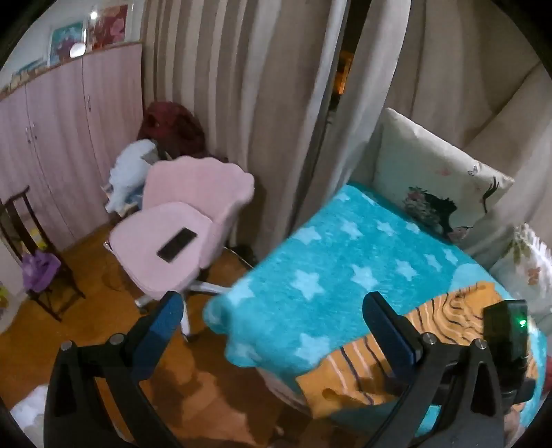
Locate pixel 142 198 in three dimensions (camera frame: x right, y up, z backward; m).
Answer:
(-0.602, 0.145, -0.833)

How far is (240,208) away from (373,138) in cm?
47.7

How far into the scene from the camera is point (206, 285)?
103.8 cm

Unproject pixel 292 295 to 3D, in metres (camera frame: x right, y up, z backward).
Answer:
(0.029, -0.098, -0.308)

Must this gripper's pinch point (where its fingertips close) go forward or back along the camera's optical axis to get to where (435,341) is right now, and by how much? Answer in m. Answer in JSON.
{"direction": "back", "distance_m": 0.073}

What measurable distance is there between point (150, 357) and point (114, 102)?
4.850 ft

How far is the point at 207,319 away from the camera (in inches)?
14.45

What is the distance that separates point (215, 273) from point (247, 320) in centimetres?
94.3

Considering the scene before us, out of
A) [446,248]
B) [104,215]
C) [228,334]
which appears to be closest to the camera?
[228,334]

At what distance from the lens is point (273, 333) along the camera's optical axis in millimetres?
265

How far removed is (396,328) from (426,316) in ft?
1.050

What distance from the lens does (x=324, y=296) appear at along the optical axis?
1.023 feet

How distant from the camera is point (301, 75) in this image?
53.6cm

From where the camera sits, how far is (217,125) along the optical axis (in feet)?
2.915

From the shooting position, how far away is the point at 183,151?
92.8 centimetres

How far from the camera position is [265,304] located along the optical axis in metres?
0.292

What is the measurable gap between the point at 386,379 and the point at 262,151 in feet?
2.731

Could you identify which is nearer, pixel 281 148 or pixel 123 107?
pixel 281 148

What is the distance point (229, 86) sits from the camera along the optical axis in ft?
2.296

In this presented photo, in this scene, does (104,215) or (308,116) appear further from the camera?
(104,215)

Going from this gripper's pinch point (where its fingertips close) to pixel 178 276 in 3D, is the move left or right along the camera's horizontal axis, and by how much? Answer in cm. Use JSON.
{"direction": "left", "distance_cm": 30.8}

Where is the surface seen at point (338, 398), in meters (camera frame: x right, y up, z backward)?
(0.079, -0.204, -0.187)

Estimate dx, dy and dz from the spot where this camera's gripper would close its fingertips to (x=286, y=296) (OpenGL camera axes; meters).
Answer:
(0.019, -0.064, -0.175)

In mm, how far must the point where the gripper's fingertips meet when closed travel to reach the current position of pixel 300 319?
180

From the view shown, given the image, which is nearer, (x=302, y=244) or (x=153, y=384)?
(x=302, y=244)

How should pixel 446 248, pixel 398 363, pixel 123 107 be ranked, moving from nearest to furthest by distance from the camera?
pixel 398 363 → pixel 446 248 → pixel 123 107

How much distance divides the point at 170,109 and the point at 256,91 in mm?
493
